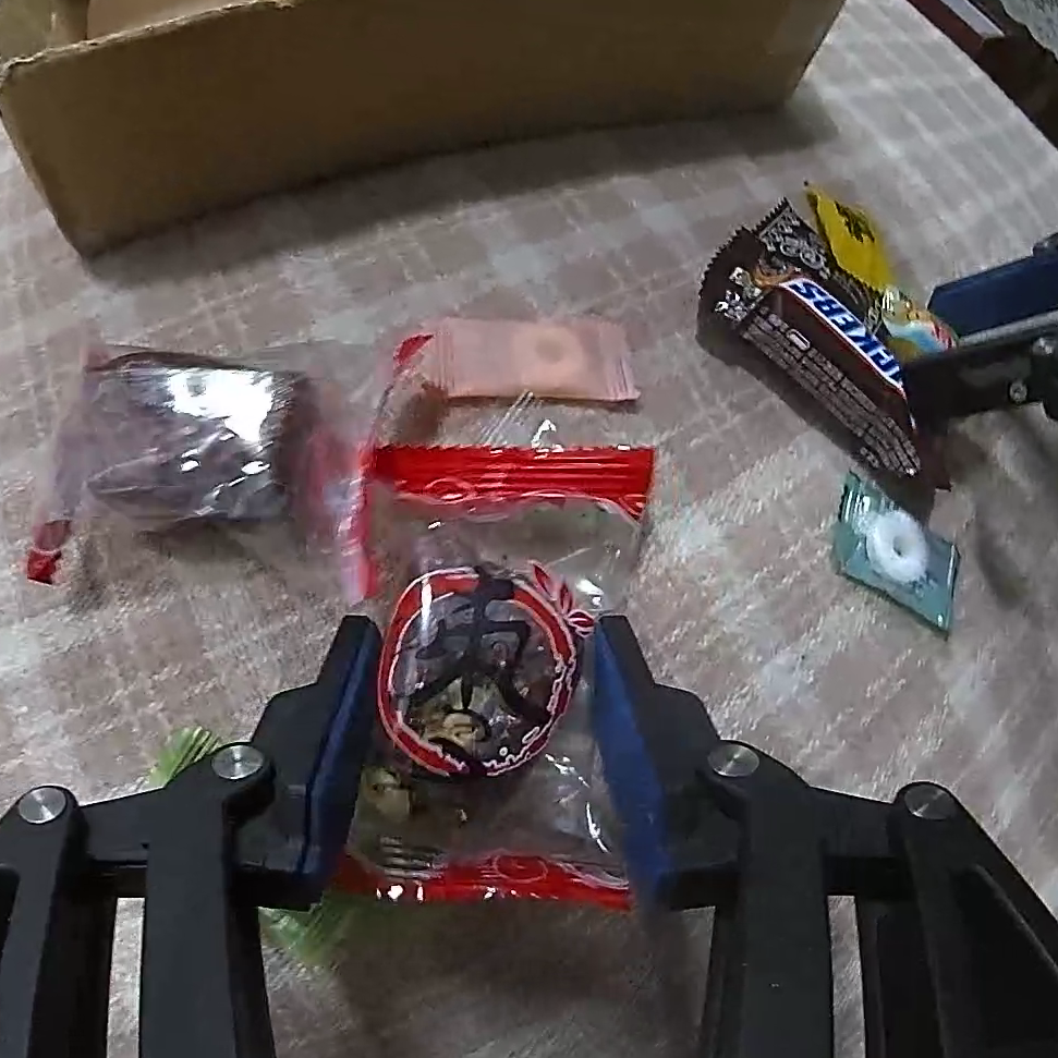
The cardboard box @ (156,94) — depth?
11.4 centimeters

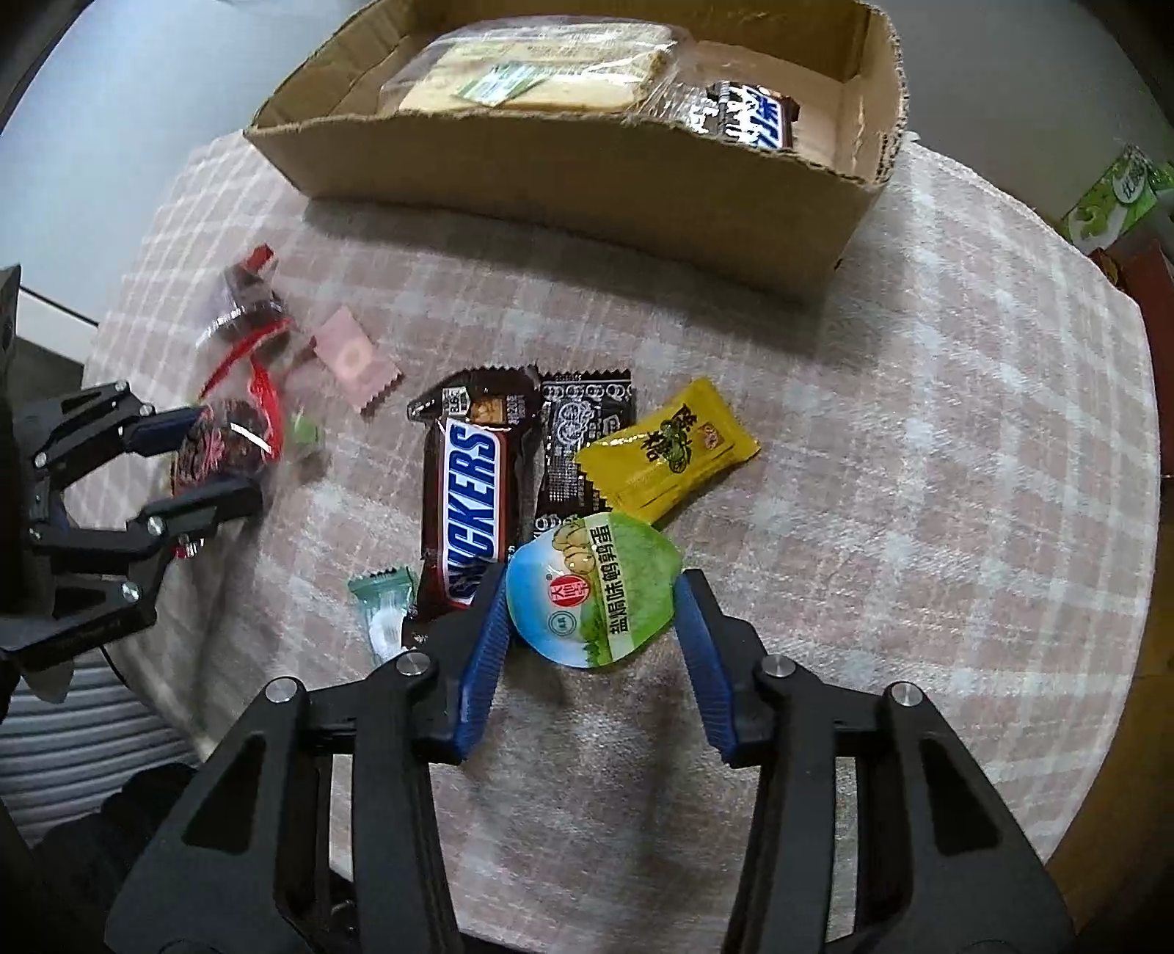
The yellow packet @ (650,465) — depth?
12.3 centimeters

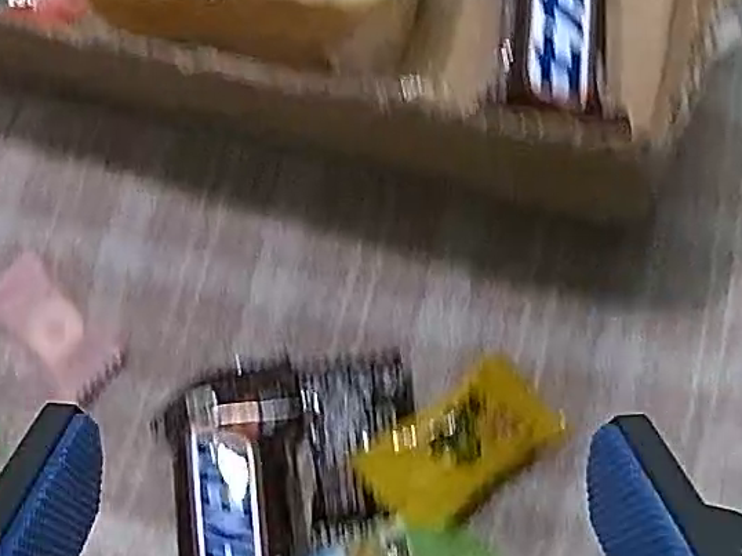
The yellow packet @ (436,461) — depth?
19.9 centimeters

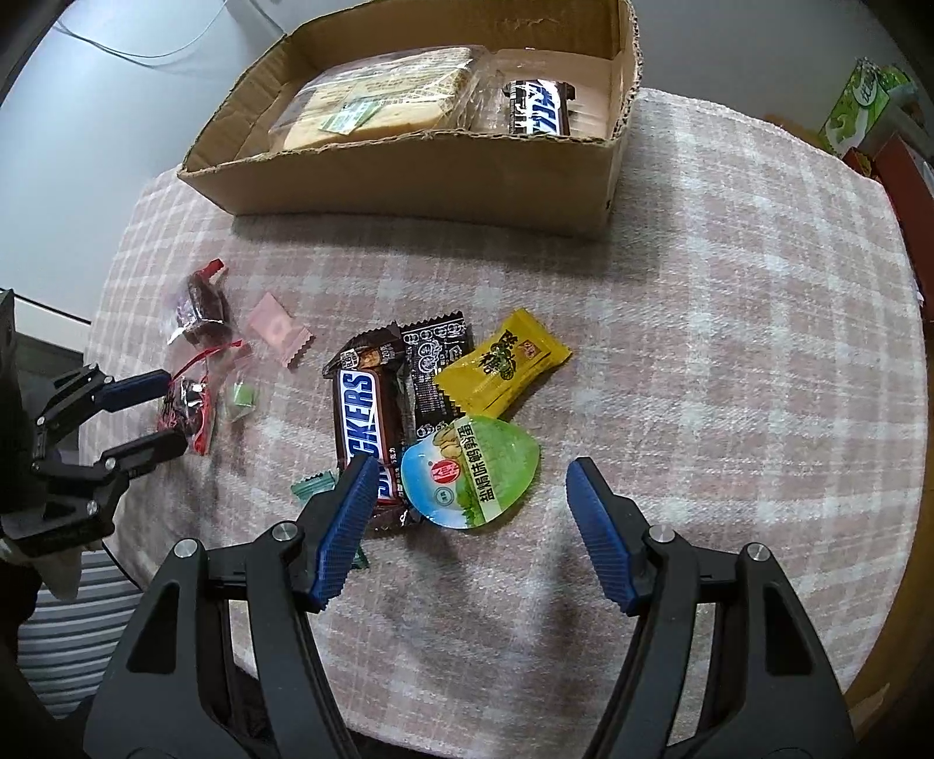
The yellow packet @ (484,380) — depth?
13.6 centimeters

